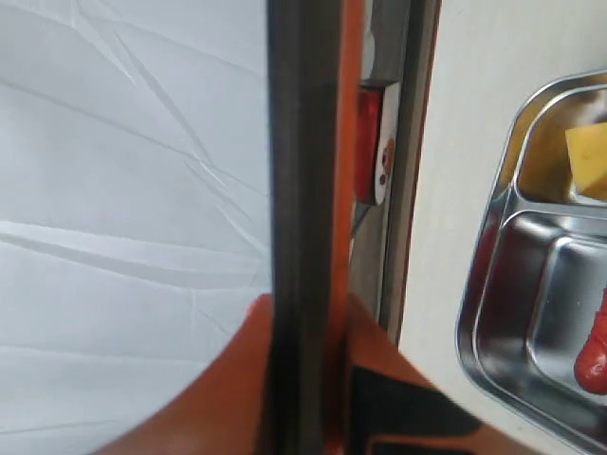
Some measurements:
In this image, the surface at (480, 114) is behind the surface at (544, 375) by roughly 152 mm.
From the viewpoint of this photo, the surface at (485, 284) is 351 mm away.
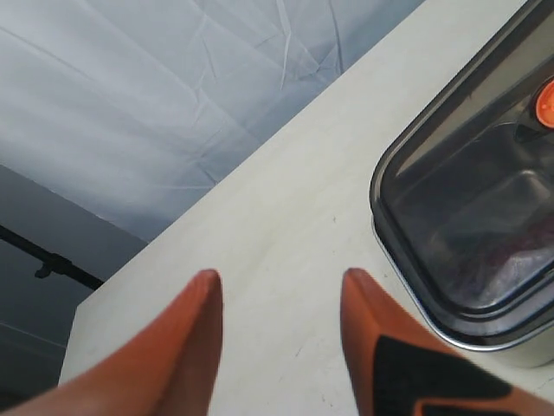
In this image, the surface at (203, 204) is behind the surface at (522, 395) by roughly 611 mm.
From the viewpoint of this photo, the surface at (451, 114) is 310 mm away.
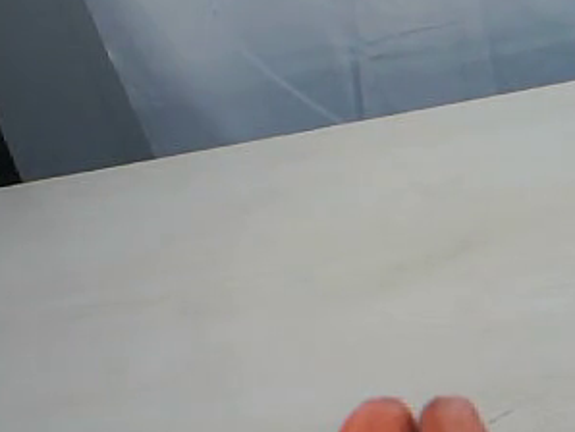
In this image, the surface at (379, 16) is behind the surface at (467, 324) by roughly 285 mm.
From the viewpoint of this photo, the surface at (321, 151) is 687 mm away.
